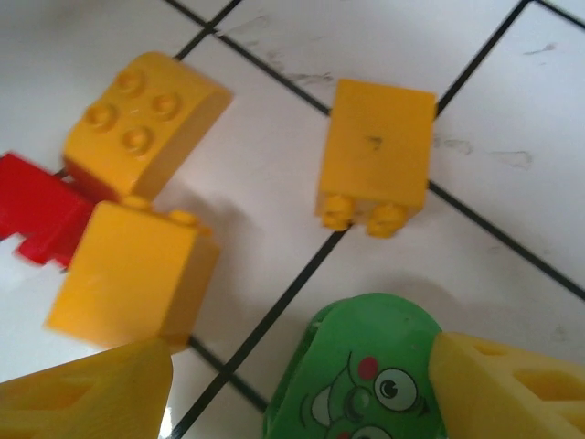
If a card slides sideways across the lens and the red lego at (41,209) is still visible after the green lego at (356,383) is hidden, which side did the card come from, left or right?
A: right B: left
A
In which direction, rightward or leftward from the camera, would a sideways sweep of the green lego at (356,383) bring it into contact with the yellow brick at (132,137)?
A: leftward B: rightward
A
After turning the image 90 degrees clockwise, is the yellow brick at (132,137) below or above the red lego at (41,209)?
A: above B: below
B
